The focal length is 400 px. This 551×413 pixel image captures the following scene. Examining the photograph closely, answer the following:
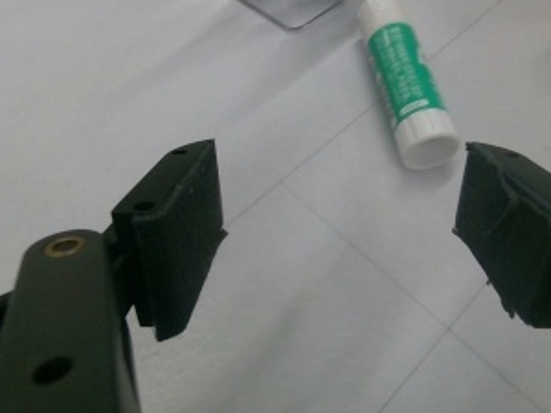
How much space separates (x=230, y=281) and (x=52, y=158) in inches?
4.47

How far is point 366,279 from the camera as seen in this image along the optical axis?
15.5 cm

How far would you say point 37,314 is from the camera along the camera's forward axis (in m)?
0.062

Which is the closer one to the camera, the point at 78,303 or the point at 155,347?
the point at 78,303

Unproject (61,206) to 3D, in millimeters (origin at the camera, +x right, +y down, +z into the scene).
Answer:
(-96, 0, 190)

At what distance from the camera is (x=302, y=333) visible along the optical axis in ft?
0.488

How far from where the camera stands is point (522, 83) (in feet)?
0.634

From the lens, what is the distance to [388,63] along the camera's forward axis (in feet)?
0.594

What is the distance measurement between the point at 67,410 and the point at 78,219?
0.499 feet

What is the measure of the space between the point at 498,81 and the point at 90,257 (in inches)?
8.08

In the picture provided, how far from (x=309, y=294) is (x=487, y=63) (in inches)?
6.18

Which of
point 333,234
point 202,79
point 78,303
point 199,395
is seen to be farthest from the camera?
point 202,79

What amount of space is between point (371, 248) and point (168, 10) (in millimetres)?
198

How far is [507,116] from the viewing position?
0.184 m

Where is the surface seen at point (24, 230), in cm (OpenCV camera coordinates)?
(-11.0, 1.1, 18.6)

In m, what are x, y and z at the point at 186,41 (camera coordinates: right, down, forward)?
(-0.051, -0.096, 0.238)

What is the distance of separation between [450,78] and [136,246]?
0.185 meters

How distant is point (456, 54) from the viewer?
0.208 m

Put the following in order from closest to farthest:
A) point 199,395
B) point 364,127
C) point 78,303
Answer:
point 78,303 → point 199,395 → point 364,127

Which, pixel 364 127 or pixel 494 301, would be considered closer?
pixel 494 301

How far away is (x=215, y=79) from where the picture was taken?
8.63 inches

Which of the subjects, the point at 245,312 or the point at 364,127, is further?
the point at 364,127

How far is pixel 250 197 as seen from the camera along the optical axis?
0.180 m
